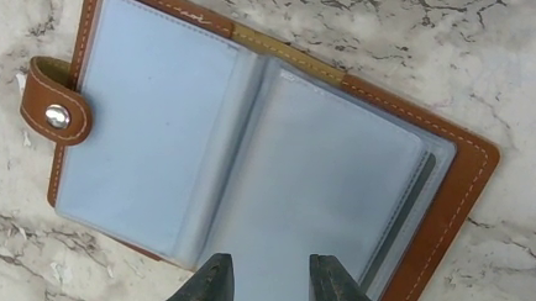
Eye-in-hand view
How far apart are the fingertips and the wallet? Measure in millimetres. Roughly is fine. 61 mm.
